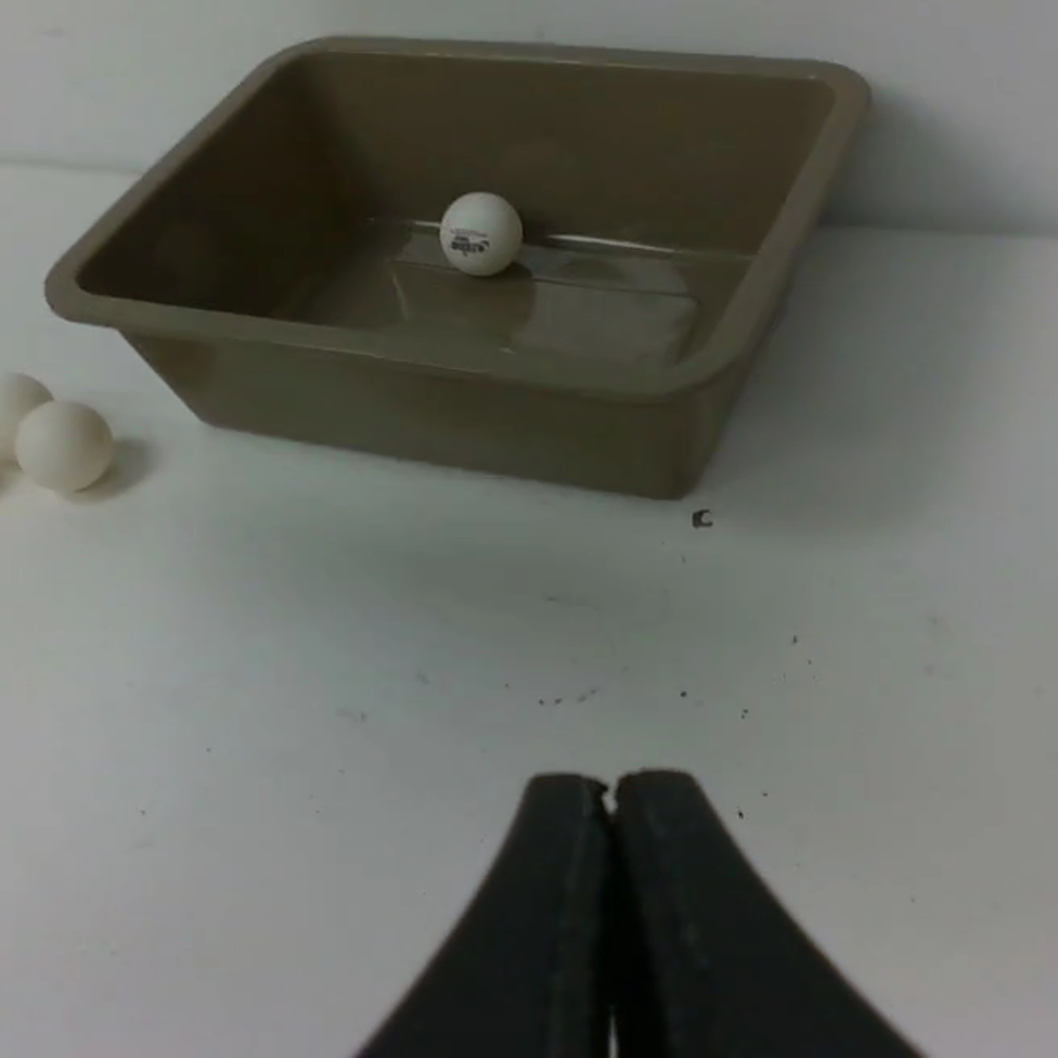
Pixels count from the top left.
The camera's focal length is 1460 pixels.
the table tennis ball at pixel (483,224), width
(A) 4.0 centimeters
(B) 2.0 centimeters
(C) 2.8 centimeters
(A) 4.0 centimeters
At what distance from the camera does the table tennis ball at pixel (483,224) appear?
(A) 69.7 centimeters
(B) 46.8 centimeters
(A) 69.7 centimeters
